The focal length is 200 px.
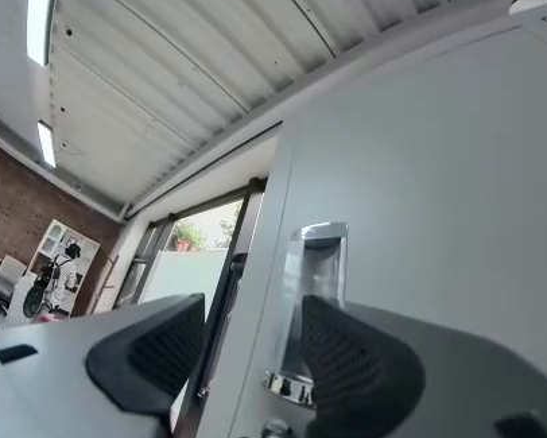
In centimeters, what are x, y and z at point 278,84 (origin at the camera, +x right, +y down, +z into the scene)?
(5.2, -91.2, 122.1)

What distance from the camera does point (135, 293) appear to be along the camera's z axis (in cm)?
233.1

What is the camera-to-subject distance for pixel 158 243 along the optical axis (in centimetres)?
264.1

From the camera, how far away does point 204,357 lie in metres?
1.06

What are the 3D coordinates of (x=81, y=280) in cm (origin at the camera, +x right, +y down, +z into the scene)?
(-362.4, 130.2, 287.1)

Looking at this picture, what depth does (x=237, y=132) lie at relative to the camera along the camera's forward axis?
1.42 metres

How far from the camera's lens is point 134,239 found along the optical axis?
3.18 meters

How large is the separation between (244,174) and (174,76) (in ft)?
3.21

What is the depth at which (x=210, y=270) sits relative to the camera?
1.62m

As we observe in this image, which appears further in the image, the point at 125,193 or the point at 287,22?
the point at 125,193

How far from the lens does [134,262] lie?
307.8 centimetres

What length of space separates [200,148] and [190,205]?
863mm

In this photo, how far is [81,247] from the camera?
2994mm

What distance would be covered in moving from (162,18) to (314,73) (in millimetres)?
1044

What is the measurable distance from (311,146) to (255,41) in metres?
1.26

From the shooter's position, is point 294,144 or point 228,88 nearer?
point 294,144

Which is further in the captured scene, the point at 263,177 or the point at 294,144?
the point at 263,177

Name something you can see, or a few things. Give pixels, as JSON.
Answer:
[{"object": "handle", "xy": [321, 263]}, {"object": "locker door", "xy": [458, 237]}]
